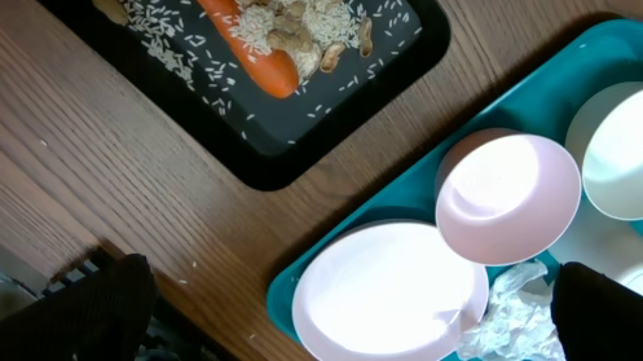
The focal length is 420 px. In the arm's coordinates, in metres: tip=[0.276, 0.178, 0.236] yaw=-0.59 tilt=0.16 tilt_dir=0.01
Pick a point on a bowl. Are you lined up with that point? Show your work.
Bowl: at (506, 174)
Going straight down, the gripper lands at: (311, 61)
Error right in the image ≈ 0.169 m
Error up in the image ≈ -0.102 m
Image right, in the arm's axes = (cos(yaw), sin(yaw)) = (cos(-0.59), sin(-0.59)) = (0.831, -0.556)
Image up, in the arm's axes = (-sin(yaw), cos(yaw)) = (0.556, 0.831)
Move = error right * image right + error up * image up = 0.169 * (0.831, -0.556) + (-0.102) * (0.556, 0.831) = (0.084, -0.179) m
Goal = tip + move = (0.276, 0.178) + (0.084, -0.179) = (0.360, -0.001) m
Distance to move = sqrt(0.084^2 + (-0.179)^2) = 0.198 m
Lined up (within 0.02 m)? 0.198 >= 0.02, so no
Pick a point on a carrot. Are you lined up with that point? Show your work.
Carrot: at (271, 69)
Going straight down, the gripper lands at: (311, 61)
Error right in the image ≈ -0.029 m
Error up in the image ≈ 0.000 m
Image right, in the arm's axes = (cos(yaw), sin(yaw)) = (cos(-0.59), sin(-0.59)) = (0.831, -0.556)
Image up, in the arm's axes = (-sin(yaw), cos(yaw)) = (0.556, 0.831)
Move = error right * image right + error up * image up = -0.029 * (0.831, -0.556) + 0.000 * (0.556, 0.831) = (-0.024, 0.016) m
Goal = tip + move = (0.276, 0.178) + (-0.024, 0.016) = (0.252, 0.194) m
Distance to move = sqrt((-0.024)^2 + 0.016^2) = 0.029 m
Lined up (within 0.02 m)? 0.029 >= 0.02, so no
